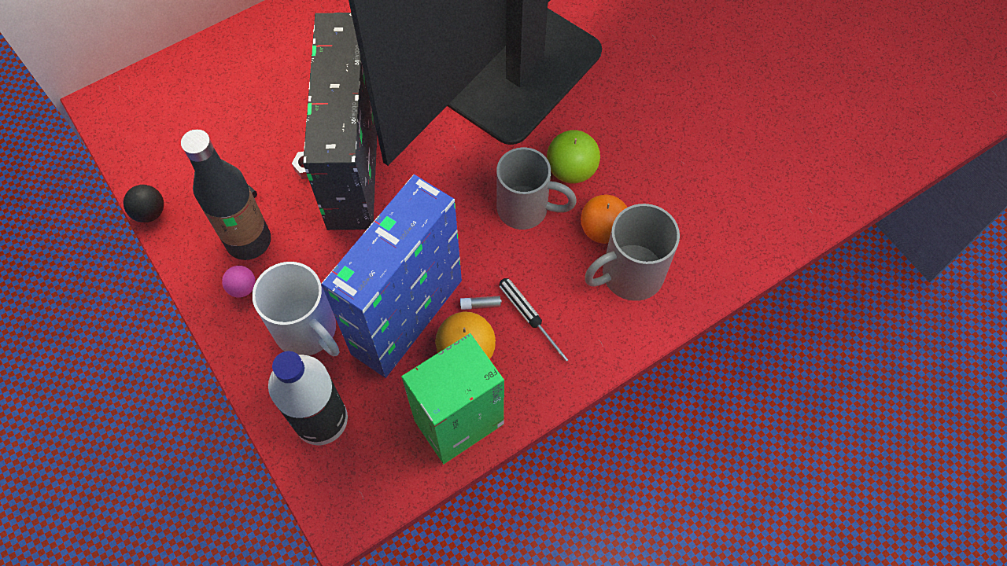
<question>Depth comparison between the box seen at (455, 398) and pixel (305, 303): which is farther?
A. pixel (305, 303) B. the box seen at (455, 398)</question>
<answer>A.</answer>
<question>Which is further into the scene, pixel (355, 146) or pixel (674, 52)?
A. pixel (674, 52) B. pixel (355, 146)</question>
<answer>A.</answer>
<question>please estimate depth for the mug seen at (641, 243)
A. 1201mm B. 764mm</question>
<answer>A.</answer>
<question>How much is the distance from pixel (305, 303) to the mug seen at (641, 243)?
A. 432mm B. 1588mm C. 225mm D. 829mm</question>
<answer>A.</answer>
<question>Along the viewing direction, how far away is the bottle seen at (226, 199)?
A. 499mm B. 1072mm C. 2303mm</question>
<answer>B.</answer>
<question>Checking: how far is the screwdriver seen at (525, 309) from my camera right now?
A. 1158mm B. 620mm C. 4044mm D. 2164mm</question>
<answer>A.</answer>
